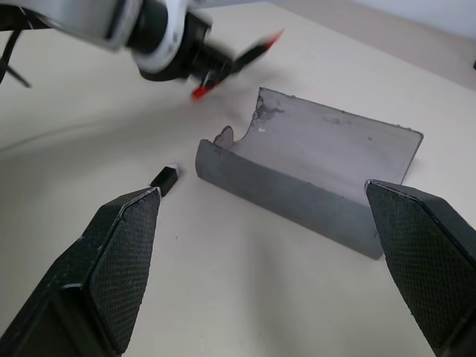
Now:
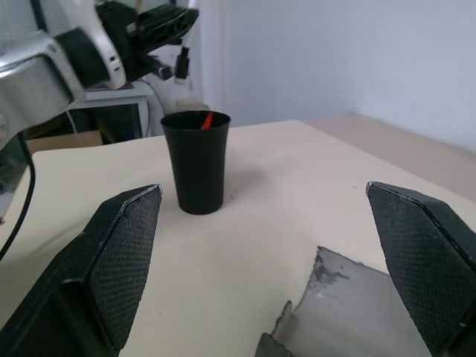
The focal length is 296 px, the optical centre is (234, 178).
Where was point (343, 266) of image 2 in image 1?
[280, 101]
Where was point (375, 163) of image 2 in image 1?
[337, 38]
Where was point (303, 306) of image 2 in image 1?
[245, 139]
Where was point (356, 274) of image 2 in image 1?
[290, 108]
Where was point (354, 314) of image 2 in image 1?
[287, 141]
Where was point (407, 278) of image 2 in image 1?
on the gripper
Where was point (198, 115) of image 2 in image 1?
out of view
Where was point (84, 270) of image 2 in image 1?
on the gripper
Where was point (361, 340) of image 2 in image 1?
[289, 156]
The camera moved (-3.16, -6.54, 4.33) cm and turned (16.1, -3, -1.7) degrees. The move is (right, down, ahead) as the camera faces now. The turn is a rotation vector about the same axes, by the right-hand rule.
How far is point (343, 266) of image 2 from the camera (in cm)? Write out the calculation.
Same point in image 1: (280, 101)
Lens distortion: small
Corrected for the turn = (280, 101) rotated by (-16.1, 3, 1.7) degrees = (295, 187)
Parallax in y = 187 - 266 = -79 px
Pixels from centre = 187 - 178 = 9 px
Depth = (focal length × move down - pixels from centre × move ahead) / parallax = (296 × (-6.54) - 9 × 4.33) / (-79) = (-1935.84 - 38.97) / (-79) = -1974.81 / (-79) = 25.0 cm
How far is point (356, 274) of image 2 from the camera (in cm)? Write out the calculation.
Same point in image 1: (290, 108)
Lens distortion: small
Corrected for the turn = (290, 108) rotated by (-16.1, 3, 1.7) degrees = (306, 194)
Parallax in y = 194 - 274 = -80 px
Pixels from centre = 194 - 178 = 16 px
Depth = (focal length × move down - pixels from centre × move ahead) / parallax = (296 × (-6.54) - 16 × 4.33) / (-80) = (-1935.84 - 69.28) / (-80) = -2005.12 / (-80) = 25.1 cm
